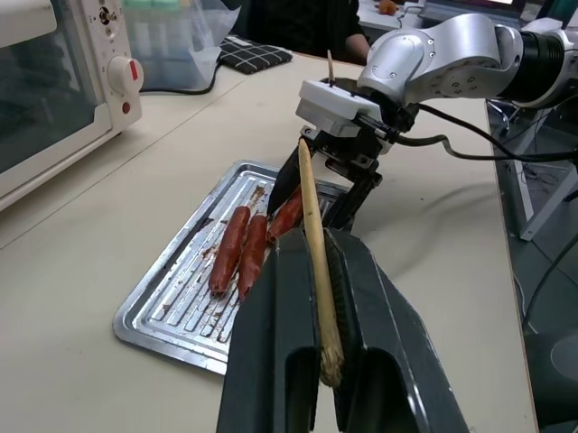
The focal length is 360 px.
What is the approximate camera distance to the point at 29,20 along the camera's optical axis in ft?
0.81

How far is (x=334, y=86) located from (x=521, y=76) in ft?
0.57

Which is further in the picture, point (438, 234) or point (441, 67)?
point (438, 234)

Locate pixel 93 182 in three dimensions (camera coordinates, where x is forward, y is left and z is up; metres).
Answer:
(0.362, 0.196, 0.035)

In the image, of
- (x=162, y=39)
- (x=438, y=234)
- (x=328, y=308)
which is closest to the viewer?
(x=328, y=308)

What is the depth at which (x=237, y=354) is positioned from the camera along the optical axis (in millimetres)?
61

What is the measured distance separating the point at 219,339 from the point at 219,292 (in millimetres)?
38

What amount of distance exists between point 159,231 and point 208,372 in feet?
0.47

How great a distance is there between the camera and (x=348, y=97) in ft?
0.82

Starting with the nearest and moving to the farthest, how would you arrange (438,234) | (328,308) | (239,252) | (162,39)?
(328,308), (239,252), (438,234), (162,39)

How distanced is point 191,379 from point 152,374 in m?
0.02

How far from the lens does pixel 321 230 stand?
3.72 inches

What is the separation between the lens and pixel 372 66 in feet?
1.00

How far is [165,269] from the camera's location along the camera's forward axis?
0.903ft

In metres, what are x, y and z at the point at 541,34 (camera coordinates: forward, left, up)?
(0.303, -0.221, 0.158)

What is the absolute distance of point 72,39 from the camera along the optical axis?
318 mm

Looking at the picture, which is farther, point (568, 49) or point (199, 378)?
point (568, 49)

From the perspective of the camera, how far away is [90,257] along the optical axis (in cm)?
28.4

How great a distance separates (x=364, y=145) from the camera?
0.29m

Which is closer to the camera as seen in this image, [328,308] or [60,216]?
[328,308]

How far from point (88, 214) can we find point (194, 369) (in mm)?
192

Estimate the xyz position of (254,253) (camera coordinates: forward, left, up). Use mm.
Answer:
(275, 24, -28)
